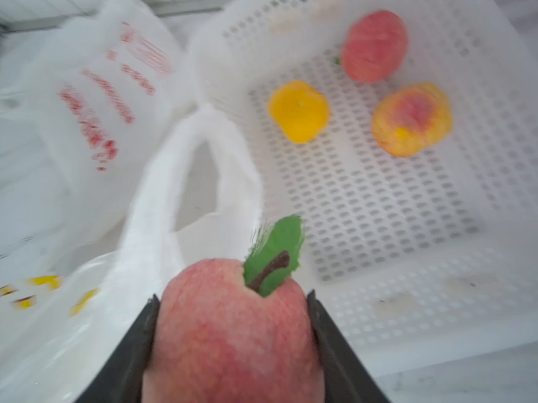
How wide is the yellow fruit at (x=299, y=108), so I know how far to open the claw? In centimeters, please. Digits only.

5.7

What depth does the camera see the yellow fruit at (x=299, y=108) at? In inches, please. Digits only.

11.8

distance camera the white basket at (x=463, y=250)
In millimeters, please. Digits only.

275

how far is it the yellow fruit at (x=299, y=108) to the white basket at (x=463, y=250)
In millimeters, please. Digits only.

218

